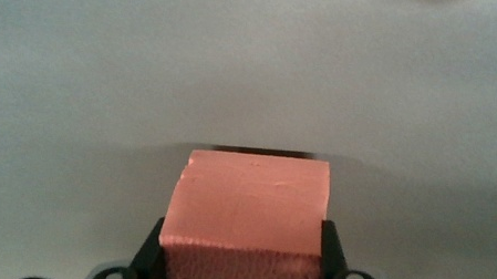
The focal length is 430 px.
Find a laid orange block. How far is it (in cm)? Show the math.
Location: (240, 235)
Edges: (164, 250), (319, 264)
Span in the image = √((319 − 164)² + (264 − 250)²) = 156 px
Real span ≈ 4.8 cm
Distance = focal length × real span / span in the image = 430 × 4.8 / 156 = 13.2 cm
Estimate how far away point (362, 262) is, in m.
0.214
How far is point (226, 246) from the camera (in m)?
0.130
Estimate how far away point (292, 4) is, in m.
0.178
